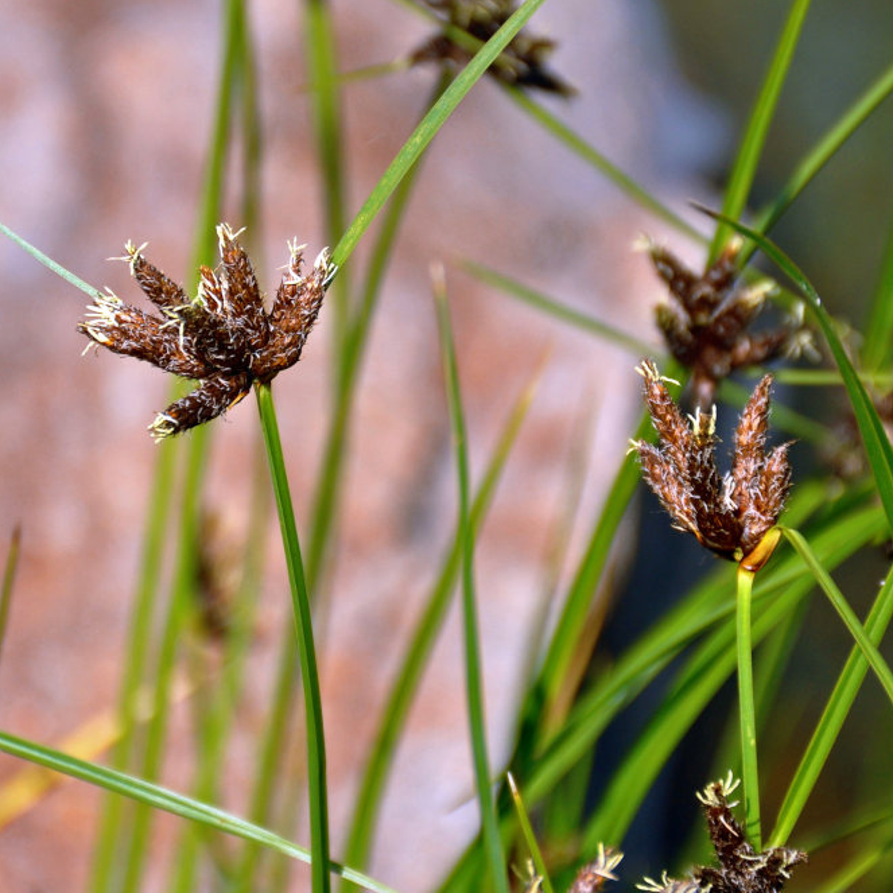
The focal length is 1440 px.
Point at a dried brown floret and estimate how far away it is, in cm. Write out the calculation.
Location: (213, 326)
Opposite edges: (89, 338), (322, 301)
Span in pixels = √((322 − 89)² + (338 − 301)²) = 236 px
True span ≈ 2.3 cm
Depth = focal length × true span ÷ span in pixels = 1440 × 2.3 ÷ 236 = 14.0 cm
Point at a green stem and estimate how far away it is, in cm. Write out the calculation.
Location: (749, 705)
Opposite edges: (740, 567), (756, 850)
Span in pixels = √((756 − 740)² + (850 − 567)²) = 283 px
True span ≈ 3.0 cm
Depth = focal length × true span ÷ span in pixels = 1440 × 3.0 ÷ 283 = 15.3 cm
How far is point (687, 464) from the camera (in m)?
0.15
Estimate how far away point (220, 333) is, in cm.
14.2
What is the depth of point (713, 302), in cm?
19.9
